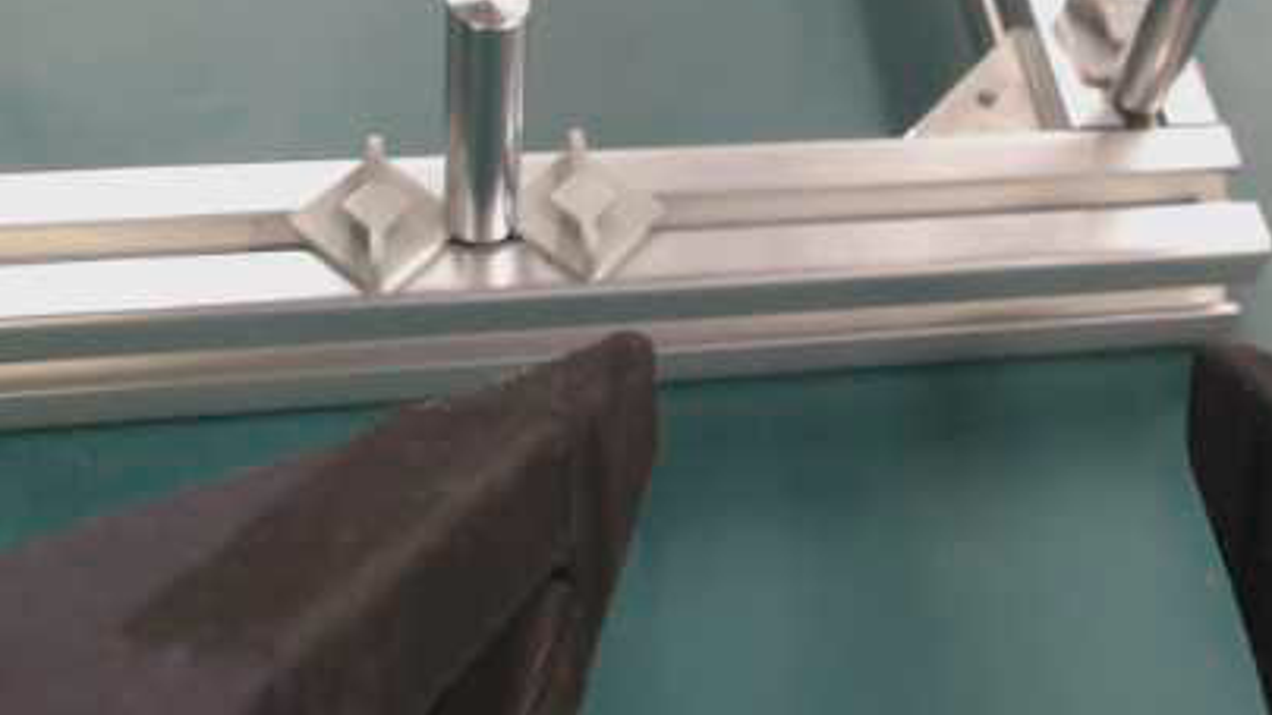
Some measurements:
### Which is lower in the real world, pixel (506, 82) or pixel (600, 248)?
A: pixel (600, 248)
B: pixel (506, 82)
A: pixel (600, 248)

